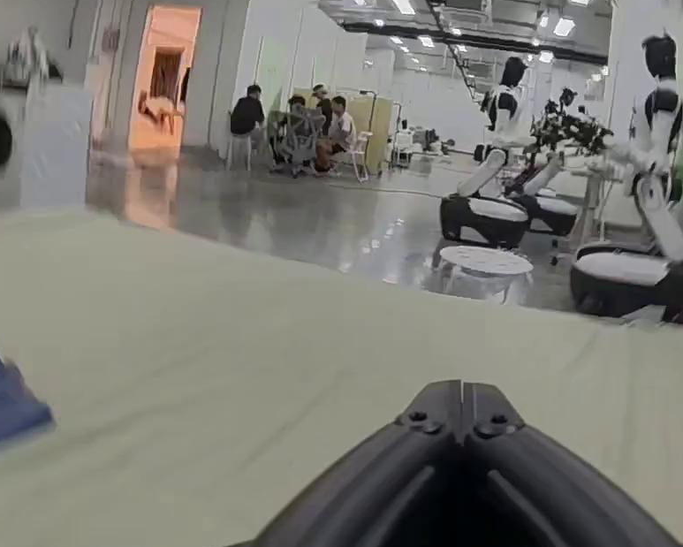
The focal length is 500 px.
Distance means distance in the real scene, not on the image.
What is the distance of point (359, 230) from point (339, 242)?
504 millimetres

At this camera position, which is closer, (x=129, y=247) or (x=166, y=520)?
(x=166, y=520)

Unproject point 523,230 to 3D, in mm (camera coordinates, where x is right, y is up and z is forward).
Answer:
(1465, 330, 3873)

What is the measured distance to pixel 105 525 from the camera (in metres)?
0.37

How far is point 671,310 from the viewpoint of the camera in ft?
7.20

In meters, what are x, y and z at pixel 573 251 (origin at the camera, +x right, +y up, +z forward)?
(2.082, 0.156, 4.207)

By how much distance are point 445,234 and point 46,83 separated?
314.7 centimetres

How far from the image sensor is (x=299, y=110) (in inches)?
259.12

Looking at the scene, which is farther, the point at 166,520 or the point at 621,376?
the point at 621,376

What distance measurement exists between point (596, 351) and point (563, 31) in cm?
751.8

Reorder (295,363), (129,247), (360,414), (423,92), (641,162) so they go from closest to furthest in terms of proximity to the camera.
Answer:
(360,414) < (295,363) < (129,247) < (641,162) < (423,92)

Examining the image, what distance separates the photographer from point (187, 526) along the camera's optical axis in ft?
1.27

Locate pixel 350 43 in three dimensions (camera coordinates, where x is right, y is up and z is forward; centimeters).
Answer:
(3.9, 359.8, 741.0)

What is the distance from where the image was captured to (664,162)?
2.06 meters

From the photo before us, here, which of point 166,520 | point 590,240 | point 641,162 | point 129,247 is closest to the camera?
point 166,520

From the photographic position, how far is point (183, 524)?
38.9 centimetres

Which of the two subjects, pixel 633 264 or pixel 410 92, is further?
pixel 410 92

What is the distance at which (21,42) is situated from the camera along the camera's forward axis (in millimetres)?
2439

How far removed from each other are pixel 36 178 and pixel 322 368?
8.700ft

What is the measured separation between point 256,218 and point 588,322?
147.37 inches

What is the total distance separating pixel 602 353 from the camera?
32.39 inches

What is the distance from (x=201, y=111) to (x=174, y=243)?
6.78m

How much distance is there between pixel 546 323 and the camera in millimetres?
971
